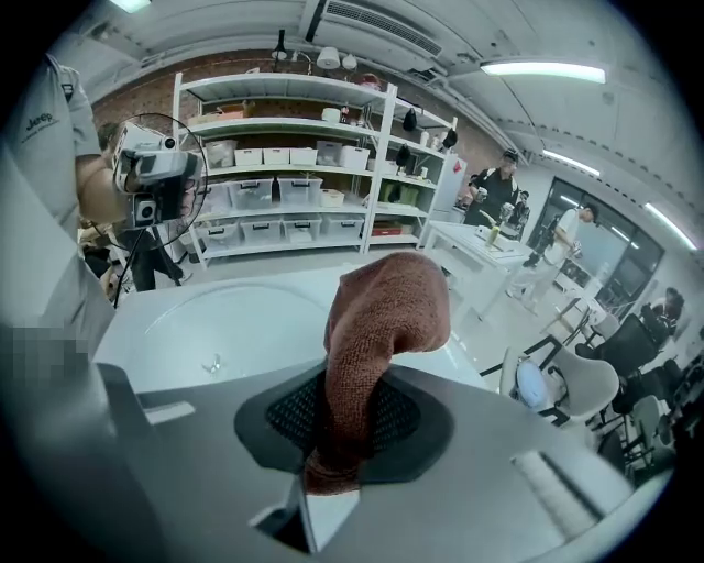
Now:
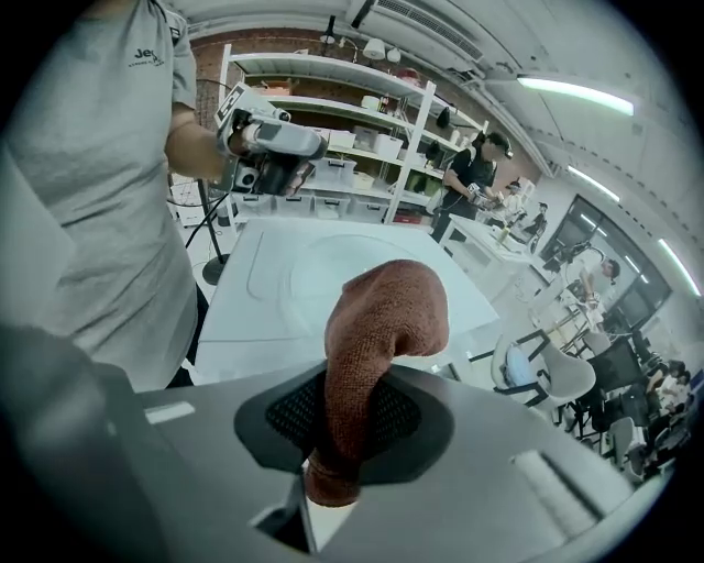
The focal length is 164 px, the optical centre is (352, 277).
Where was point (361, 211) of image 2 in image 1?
[335, 230]
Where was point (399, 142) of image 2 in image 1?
[366, 152]
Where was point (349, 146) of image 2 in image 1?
[311, 163]
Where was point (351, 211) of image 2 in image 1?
[325, 231]
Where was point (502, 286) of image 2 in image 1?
[497, 289]
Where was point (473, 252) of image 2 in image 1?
[461, 258]
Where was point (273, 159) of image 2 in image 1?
moved
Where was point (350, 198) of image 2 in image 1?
[322, 218]
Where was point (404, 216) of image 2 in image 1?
[382, 228]
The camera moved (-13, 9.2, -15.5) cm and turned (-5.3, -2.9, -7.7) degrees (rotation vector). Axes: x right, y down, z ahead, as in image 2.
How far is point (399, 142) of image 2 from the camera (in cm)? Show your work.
Match in image 1: (366, 152)
Lens distortion: too large to triangulate
Depth: about 151.4 cm
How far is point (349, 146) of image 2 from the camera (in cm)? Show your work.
Match in image 1: (311, 163)
Lens distortion: too large to triangulate
Depth: about 143.7 cm
